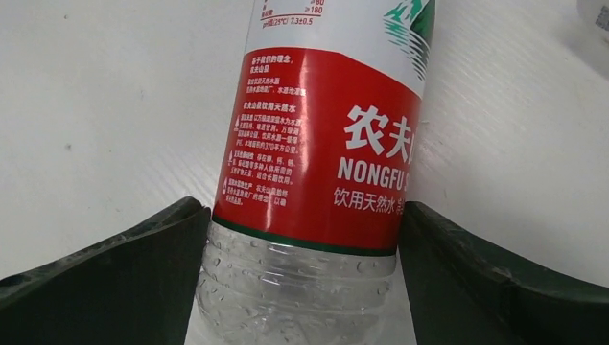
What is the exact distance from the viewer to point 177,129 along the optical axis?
0.634 ft

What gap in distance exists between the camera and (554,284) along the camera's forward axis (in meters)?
0.075

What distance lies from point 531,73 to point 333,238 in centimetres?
10.6

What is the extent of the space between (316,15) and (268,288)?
0.254 feet

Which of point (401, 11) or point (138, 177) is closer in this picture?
point (401, 11)

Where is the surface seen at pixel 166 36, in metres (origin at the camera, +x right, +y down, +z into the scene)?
(-0.067, -0.066, 0.198)

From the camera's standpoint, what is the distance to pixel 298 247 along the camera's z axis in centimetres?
11.4

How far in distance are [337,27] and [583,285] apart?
8.4 cm

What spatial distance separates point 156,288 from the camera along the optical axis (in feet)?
0.343

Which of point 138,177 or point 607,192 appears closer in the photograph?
point 607,192

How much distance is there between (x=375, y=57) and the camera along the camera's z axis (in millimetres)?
115

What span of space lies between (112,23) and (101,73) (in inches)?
1.03

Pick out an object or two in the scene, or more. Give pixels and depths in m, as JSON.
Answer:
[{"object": "bottle", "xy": [327, 143], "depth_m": 0.114}]

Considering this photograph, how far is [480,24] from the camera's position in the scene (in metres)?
0.162

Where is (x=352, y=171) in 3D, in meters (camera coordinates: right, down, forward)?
(0.013, 0.000, 0.115)

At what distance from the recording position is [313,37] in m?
0.115

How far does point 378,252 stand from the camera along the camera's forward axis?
12.2cm

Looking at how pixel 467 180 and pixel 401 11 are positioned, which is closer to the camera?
pixel 401 11
